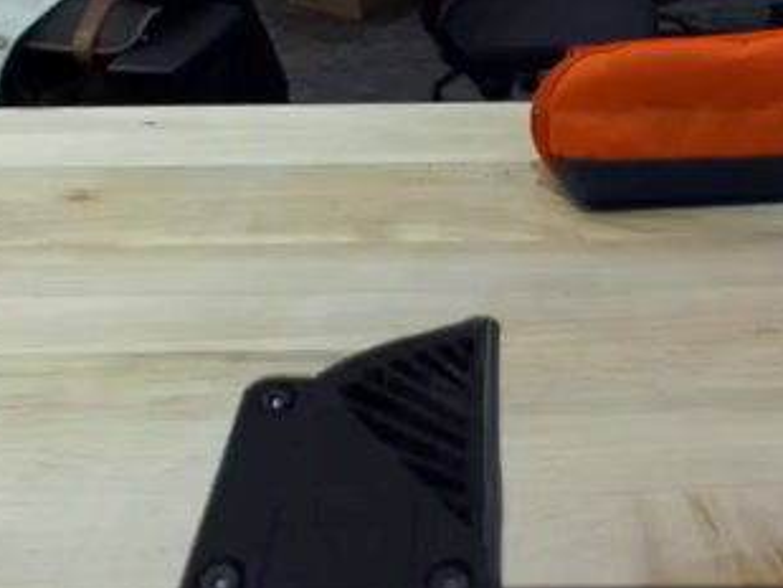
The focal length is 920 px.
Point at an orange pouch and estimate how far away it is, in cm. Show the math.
Pixel: (743, 117)
Endpoints: (724, 35), (734, 202)
Size in the image = √((734 - 724)² + (202 - 35)²) = 167 px
Real size ≈ 9.9 cm
Distance = focal length · real size / size in the image = 920 · 9.9 / 167 = 54.5 cm
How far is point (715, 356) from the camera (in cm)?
44.9
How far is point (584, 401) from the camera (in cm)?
42.4
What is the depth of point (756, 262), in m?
0.51
